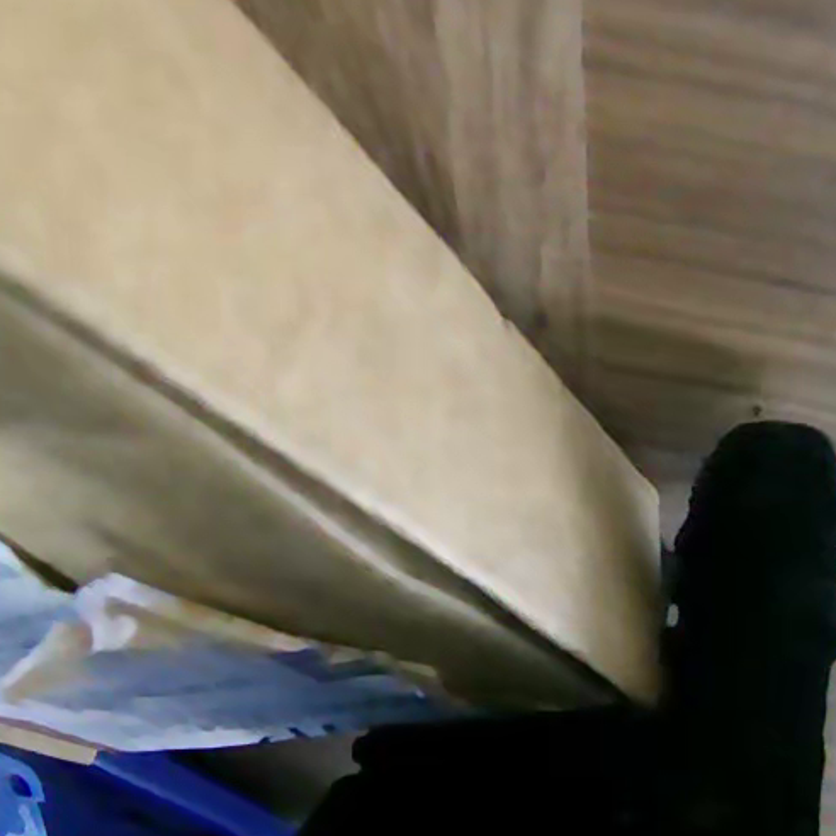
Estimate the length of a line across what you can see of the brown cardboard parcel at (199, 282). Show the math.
Actual size ≈ 4.7 cm
Edge pixels: (67, 579), (293, 73)
Apparent size = √((293 − 67)² + (579 − 73)²) = 554 px
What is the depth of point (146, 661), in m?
0.10
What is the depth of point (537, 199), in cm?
8.9
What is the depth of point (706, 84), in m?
0.08
